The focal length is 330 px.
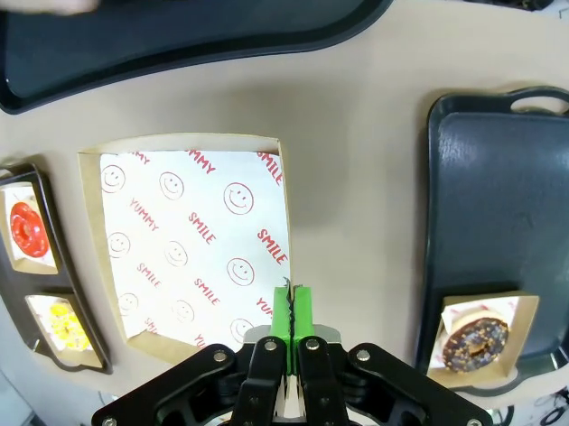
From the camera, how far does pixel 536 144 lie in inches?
10.92

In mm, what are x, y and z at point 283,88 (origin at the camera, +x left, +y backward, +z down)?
(1, -310, -123)

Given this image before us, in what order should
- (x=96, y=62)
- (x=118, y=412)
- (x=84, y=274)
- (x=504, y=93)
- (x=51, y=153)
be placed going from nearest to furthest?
(x=118, y=412)
(x=504, y=93)
(x=96, y=62)
(x=51, y=153)
(x=84, y=274)

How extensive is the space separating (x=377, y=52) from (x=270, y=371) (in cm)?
29.7

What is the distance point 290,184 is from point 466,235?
20.2 cm

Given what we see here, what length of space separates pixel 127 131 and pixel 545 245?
1.715 feet

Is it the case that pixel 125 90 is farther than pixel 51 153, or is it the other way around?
pixel 51 153

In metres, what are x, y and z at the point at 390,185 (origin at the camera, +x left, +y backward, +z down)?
(-0.109, -0.325, -0.029)

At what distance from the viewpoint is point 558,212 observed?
0.962 feet

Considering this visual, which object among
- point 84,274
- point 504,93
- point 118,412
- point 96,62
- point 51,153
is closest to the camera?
point 118,412

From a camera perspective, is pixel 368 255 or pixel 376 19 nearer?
pixel 376 19

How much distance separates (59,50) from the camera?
323 mm

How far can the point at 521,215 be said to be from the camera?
0.304 metres

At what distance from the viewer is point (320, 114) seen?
1.026ft

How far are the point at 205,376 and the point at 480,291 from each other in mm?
368

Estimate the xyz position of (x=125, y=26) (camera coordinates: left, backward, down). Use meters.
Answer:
(0.183, -0.305, -0.217)

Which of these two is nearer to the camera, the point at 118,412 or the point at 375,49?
the point at 118,412

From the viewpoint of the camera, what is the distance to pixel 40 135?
0.371 meters

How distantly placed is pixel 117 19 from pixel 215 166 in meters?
0.294

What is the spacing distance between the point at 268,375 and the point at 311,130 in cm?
26.9

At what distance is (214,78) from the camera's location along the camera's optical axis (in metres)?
0.316

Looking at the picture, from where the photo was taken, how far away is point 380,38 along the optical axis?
0.278 metres

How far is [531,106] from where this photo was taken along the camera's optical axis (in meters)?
0.263
